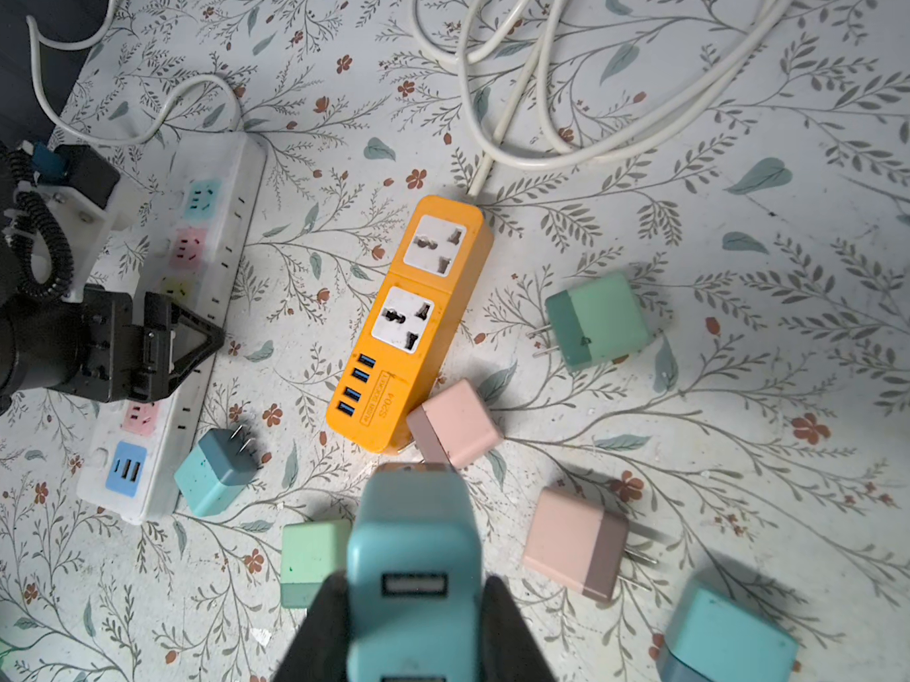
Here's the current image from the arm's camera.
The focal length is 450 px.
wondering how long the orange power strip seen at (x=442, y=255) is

15.7 centimetres

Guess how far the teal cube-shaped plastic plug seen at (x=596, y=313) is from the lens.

24.8 centimetres

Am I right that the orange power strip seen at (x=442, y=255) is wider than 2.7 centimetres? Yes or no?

yes

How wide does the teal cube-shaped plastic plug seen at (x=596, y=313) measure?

4.7 centimetres

